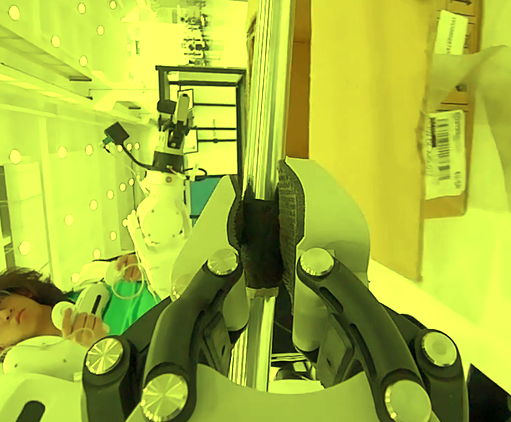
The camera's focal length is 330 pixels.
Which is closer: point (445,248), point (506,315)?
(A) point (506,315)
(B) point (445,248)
(A) point (506,315)
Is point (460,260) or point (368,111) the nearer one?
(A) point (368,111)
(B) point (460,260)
(A) point (368,111)
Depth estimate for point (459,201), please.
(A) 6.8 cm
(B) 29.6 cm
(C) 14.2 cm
(B) 29.6 cm
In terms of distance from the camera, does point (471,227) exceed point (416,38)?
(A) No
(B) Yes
(B) Yes
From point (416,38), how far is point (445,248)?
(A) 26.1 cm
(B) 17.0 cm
(A) 26.1 cm
